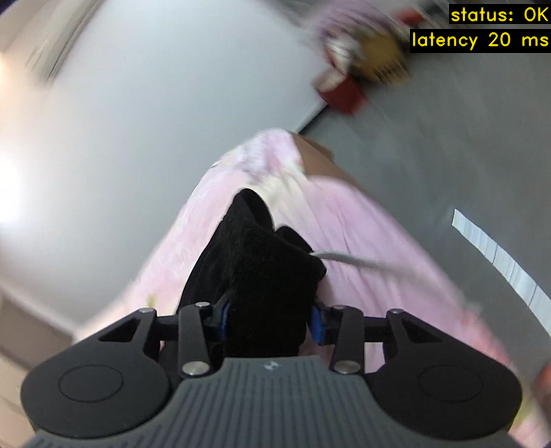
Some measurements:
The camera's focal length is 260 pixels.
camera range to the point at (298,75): 1.52 metres
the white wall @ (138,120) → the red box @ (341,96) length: 1.29 metres
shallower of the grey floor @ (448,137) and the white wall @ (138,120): the grey floor
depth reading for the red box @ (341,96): 1.46 metres
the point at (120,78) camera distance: 1.15 metres
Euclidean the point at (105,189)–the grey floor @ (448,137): 1.95 metres
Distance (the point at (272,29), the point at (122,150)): 1.25 metres
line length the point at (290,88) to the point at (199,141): 0.71 metres
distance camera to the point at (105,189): 1.42 metres
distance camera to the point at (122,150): 1.35 metres
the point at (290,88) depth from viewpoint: 1.55 metres
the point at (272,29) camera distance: 1.31 metres
